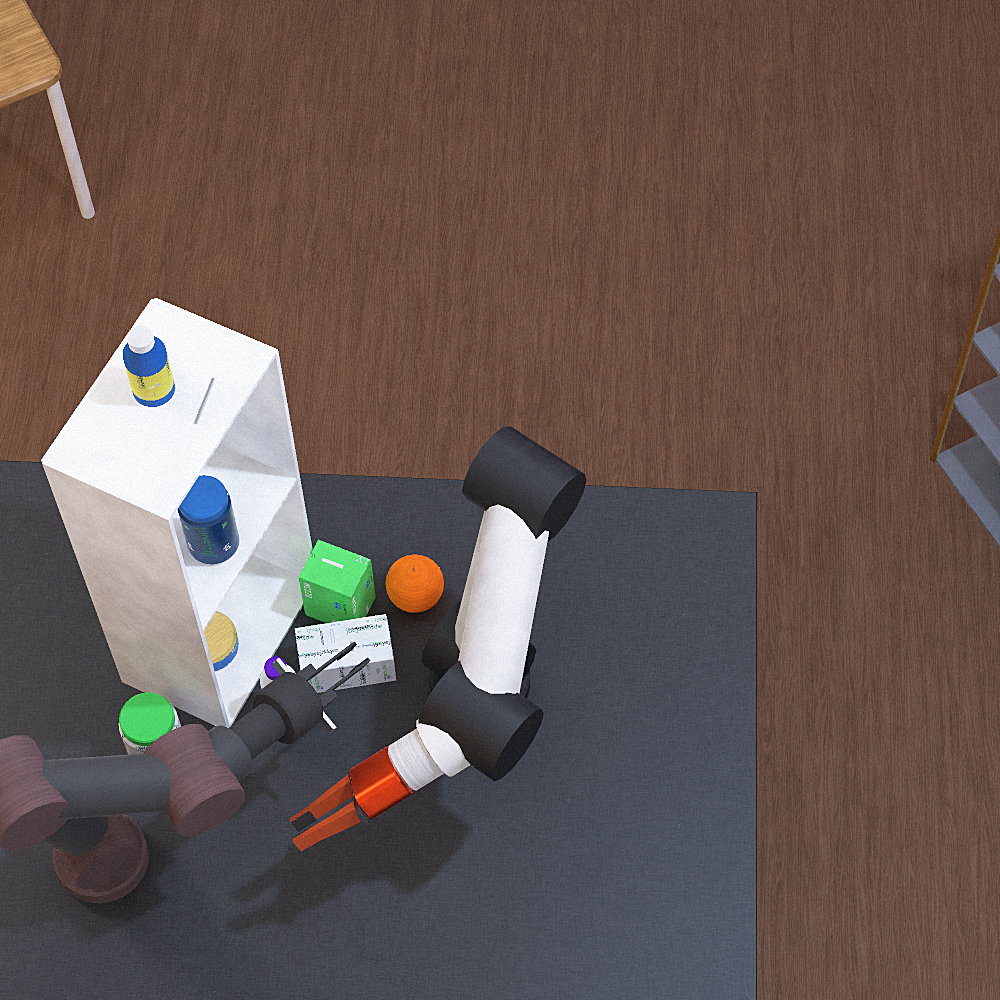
1. Edge to edge, how wide is the bottle at 148,368?
[1] 0.02 m
[2] 0.01 m
[3] 0.10 m
[4] 0.05 m
[4] 0.05 m
2. At what distance from the camera does the jar at 209,521 appear?
[1] 2.91 m
[2] 0.83 m
[3] 1.56 m
[4] 0.44 m
[1] 2.91 m
3. How far is the bottle at 148,368 from where the picture was taken?
[1] 2.70 m
[2] 4.59 m
[1] 2.70 m
